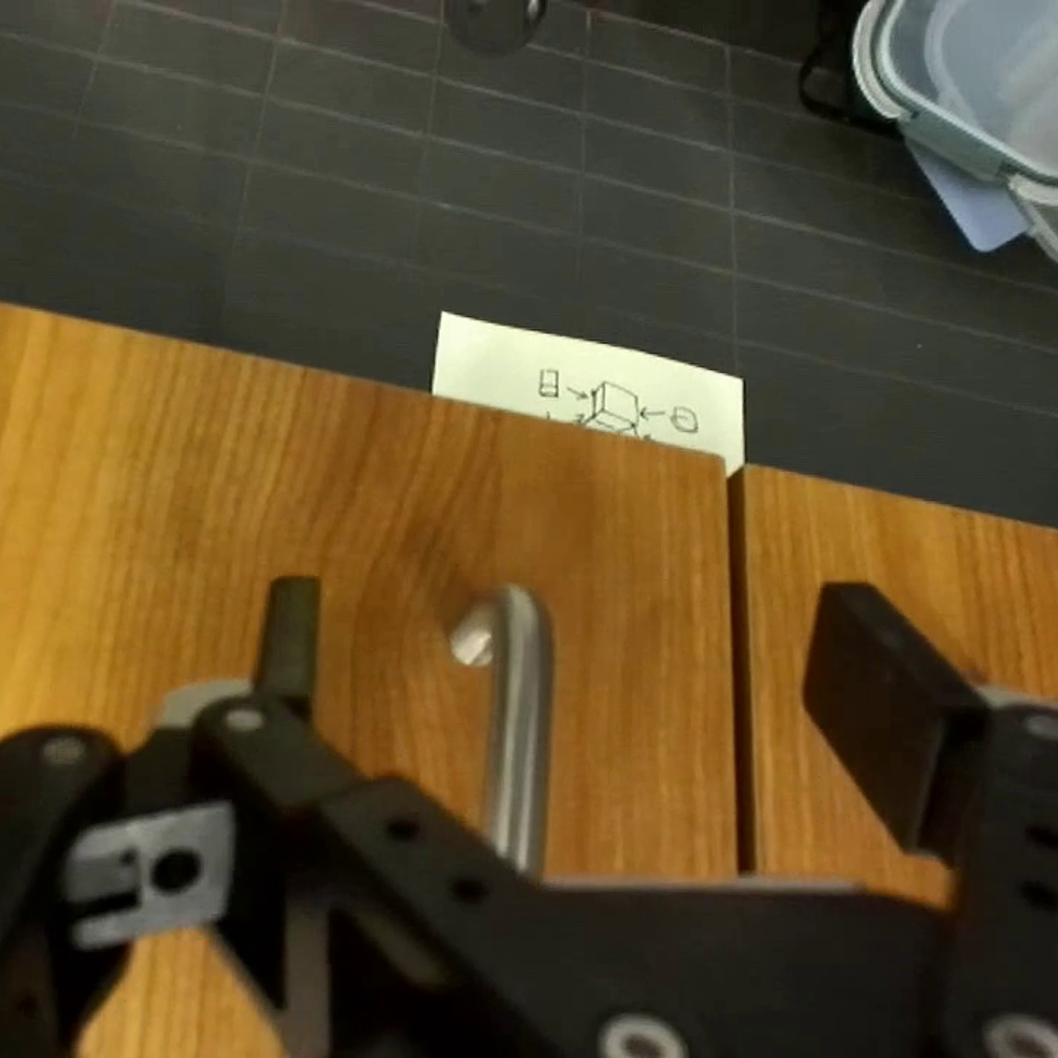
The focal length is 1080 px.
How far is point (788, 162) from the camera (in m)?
0.704
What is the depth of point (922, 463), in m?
0.644
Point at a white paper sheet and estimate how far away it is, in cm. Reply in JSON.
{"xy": [617, 391], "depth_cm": 61.2}
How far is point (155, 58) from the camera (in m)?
0.632
